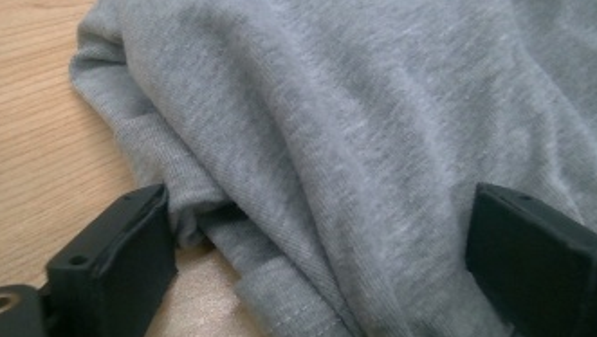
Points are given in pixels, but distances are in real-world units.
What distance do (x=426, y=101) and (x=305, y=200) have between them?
0.142 ft

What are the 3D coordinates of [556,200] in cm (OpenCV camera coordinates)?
(6.5, 0.8, 10.2)

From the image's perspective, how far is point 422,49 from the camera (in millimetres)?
112

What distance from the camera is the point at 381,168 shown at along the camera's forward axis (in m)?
0.094

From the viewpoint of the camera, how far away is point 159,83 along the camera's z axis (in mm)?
91

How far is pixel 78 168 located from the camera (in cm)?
11.0

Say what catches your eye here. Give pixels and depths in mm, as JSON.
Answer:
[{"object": "garment", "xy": [347, 105], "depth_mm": 98}]

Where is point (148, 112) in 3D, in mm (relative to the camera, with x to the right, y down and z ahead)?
(-38, -14, 98)

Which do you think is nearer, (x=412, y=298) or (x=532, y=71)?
(x=412, y=298)

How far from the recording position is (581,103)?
0.137 meters

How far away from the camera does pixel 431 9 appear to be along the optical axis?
4.70 inches

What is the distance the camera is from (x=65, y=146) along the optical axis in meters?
0.113

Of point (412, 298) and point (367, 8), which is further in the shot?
point (367, 8)

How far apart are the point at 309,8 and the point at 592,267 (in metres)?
0.086

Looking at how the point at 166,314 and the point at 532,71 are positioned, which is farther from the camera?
the point at 532,71

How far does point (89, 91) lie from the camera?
0.360 ft

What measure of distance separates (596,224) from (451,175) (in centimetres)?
4.1

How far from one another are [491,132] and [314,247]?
5.8cm
